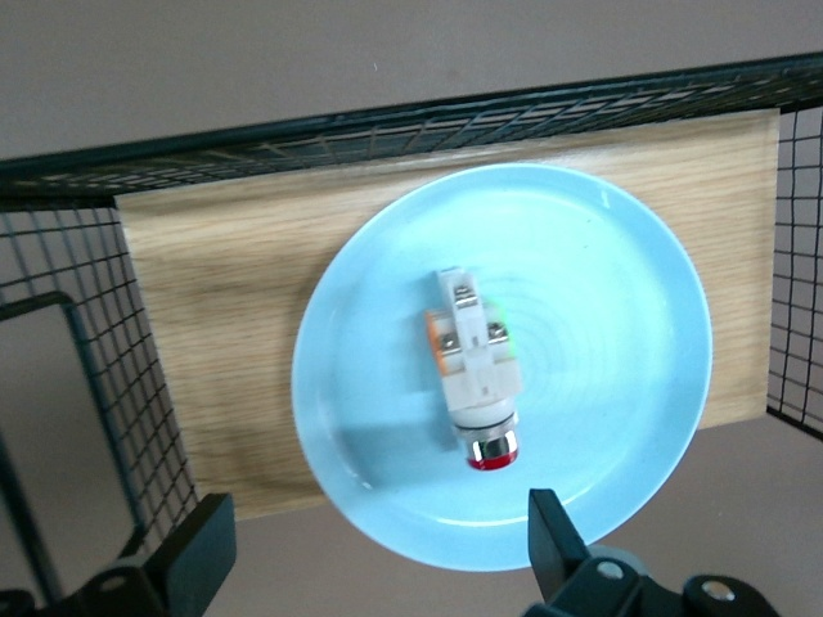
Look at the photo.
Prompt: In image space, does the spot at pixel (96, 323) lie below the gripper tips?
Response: No.

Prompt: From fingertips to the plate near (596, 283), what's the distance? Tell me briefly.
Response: The straight-line distance between the gripper tips and the plate near (596, 283) is 5.2 inches.

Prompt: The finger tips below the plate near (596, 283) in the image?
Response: Yes.

